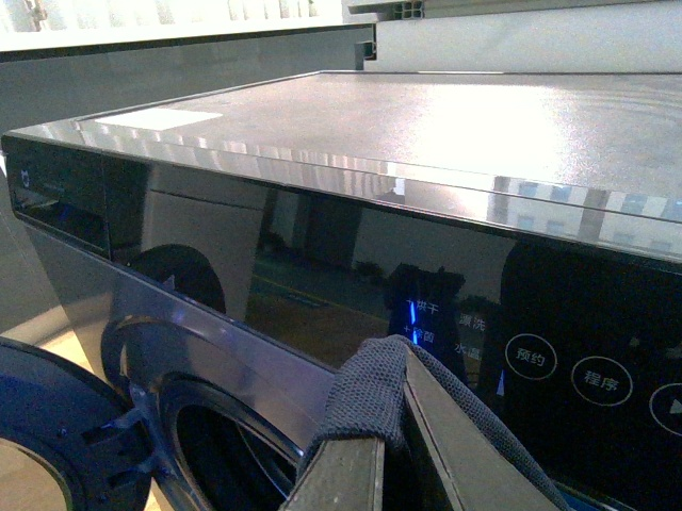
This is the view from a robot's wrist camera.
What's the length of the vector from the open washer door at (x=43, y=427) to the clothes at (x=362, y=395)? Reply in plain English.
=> The open washer door at (x=43, y=427) and the clothes at (x=362, y=395) sit about 527 millimetres from each other.
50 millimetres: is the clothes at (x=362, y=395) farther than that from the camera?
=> yes
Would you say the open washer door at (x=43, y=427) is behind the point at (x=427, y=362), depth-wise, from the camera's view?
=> yes
